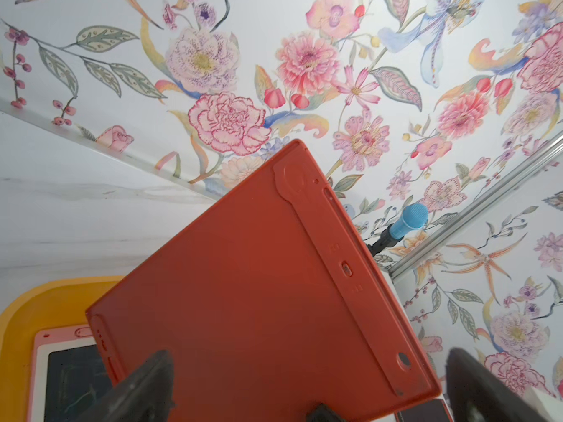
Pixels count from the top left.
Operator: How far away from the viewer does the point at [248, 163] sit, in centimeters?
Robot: about 65.3 cm
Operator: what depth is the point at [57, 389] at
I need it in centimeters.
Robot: about 30.1 cm
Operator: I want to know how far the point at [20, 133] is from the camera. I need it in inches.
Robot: about 18.9 in
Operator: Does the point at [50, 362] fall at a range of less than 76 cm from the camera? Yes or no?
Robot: yes
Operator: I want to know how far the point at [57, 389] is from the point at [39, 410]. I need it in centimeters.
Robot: about 1.8 cm
